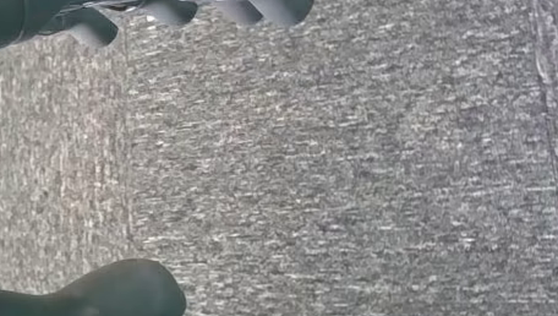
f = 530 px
What's the depth to the spot at pixel <428, 33>? Use a full sentence.
Answer: From the viewpoint of this photo, the spot at pixel <428, 33> is 0.564 metres away.
Along the optical axis, what's the offset from the spot at pixel <494, 108> to the spot at pixel <47, 175>? Use a full sentence.
Answer: Relative to the camera, the spot at pixel <47, 175> is deeper than the spot at pixel <494, 108> by 0.127 metres.
Say the depth of the spot at pixel <193, 101>. Tell me briefly.
Answer: The spot at pixel <193, 101> sits 0.625 metres from the camera.
What is the true 3D distance from the spot at pixel <367, 205> to the spot at pixel <313, 50>? Use a full sentence.
Answer: The real-world distance between the spot at pixel <367, 205> and the spot at pixel <313, 50> is approximately 0.176 metres.
Distance from camera to the spot at pixel <482, 192>: does it exceed 0.9 metres? Answer yes or no.
Answer: no
What's the distance to the spot at pixel <367, 205> from the camera position? Use a full sentence.
Answer: The spot at pixel <367, 205> is at a depth of 0.563 metres.
Compute the depth of the spot at pixel <313, 50> in camera coordinates. Use a full sentence.
Answer: The spot at pixel <313, 50> has a depth from the camera of 0.593 metres.
